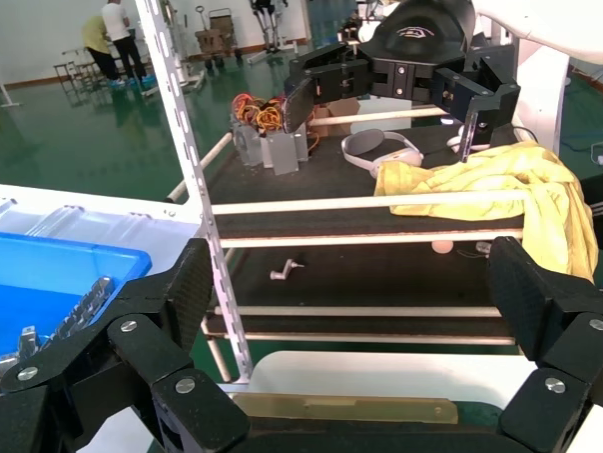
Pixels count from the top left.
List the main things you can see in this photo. A black gripper, a blue plastic bin holding metal parts, a shelf rack with a yellow cloth, a white headset-like item and a bundle of orange and dark cables, another black robot gripper, and people in the background.
i need the depth for the spot at <54, 385>
Use a full sentence. Measured from the camera, the spot at <54, 385> is 9 centimeters away.
Please give distance of the yellow cloth at <508, 184> from the spot at <596, 131>. Use a full sentence. The distance from the yellow cloth at <508, 184> to the spot at <596, 131> is 290 centimeters.
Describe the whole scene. A black gripper reaches in from the bottom of the view towards a rack with dark shelves and pale rails, which holds cloth, cables and other odds and ends. A second robot arm with a black gripper hangs over the rack, and a plastic bin sits to the left. Behind them is a room with a shiny green floor, where people stand near some stools and a cart is parked by the wall.
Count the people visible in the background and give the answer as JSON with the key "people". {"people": 2}
Tell me whether the yellow cloth at <508, 184> is closer to the camera than the spot at <389, 182>. yes
